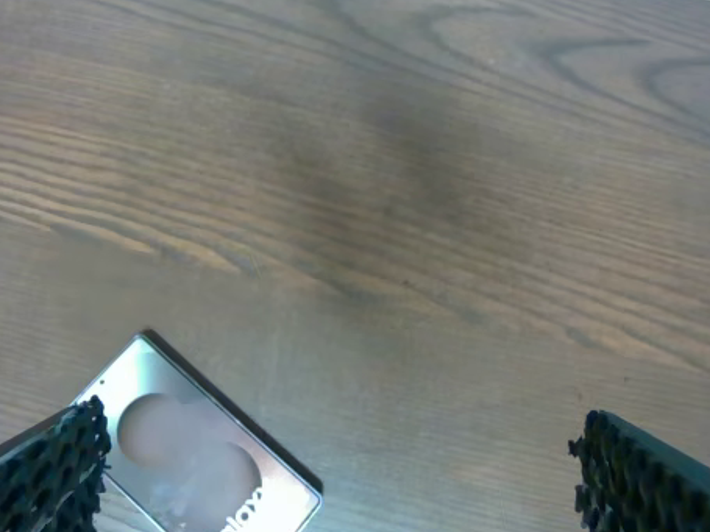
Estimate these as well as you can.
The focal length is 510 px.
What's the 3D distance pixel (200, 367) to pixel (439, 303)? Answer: 6.8 inches.
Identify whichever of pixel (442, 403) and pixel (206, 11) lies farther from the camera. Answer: Pixel (206, 11).
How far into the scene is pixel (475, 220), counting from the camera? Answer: 15.3 inches.
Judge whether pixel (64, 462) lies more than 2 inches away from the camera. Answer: Yes.
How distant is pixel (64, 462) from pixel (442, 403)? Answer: 11.7 inches.
